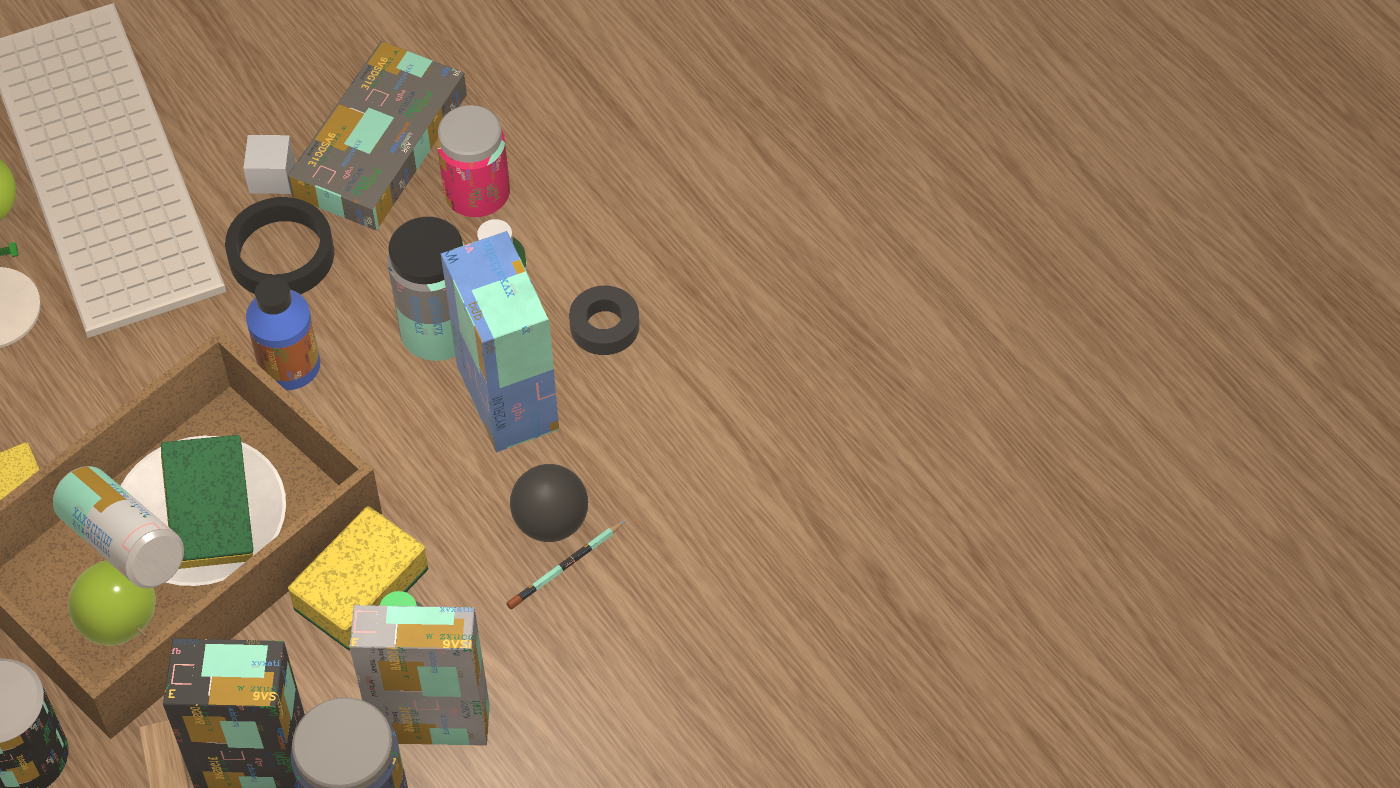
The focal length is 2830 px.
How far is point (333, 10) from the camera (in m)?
2.744
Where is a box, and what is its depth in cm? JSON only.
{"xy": [423, 671], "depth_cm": 221.4}
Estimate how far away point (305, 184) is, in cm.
259.4
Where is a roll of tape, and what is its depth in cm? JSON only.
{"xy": [273, 214], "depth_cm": 260.0}
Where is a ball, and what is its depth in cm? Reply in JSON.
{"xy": [549, 503], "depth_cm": 237.7}
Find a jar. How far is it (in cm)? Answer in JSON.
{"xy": [473, 161], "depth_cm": 253.7}
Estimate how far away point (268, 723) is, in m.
2.194
